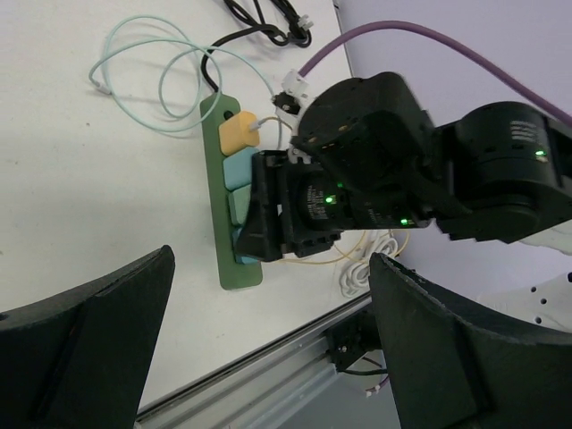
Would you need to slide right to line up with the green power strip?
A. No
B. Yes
A. No
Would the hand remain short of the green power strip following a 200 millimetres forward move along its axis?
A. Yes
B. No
B. No
